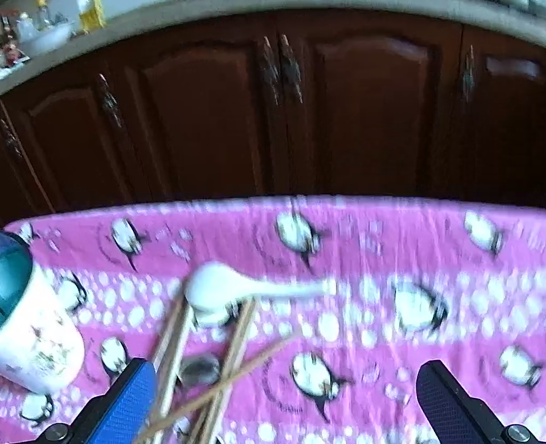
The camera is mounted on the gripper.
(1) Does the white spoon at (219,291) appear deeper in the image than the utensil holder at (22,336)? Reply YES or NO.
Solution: YES.
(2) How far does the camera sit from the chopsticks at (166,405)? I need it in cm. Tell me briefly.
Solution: From the viewpoint of this photo, the chopsticks at (166,405) is 23.1 cm away.
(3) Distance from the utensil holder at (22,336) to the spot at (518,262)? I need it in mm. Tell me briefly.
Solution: Going straight from the spot at (518,262) to the utensil holder at (22,336) covers 467 mm.
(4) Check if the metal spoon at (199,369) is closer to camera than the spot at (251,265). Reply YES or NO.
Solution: YES.
